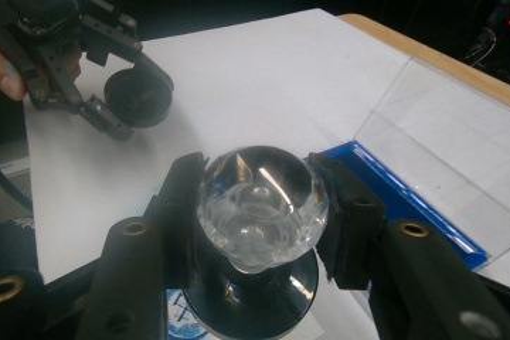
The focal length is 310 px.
When shrinking the frame from the right edge only, which survives the crop longest, the round stamp or the cap at <139, 97>? Return JSON. Answer: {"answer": "the cap"}
If a sensor reports each object's distance from the lens in meters, which reading would be lower, the round stamp or the cap at <139, 97>? Return JSON. Answer: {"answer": "the round stamp"}
To make 'the round stamp is ___ the camera than the cap at <139, 97>' false, which would you put in the blank, farther from or closer to? Return JSON. Answer: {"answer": "farther from"}
Would pulling the round stamp toward the cap at <139, 97> mean dragging it to the left in the image? Return JSON. Answer: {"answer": "yes"}
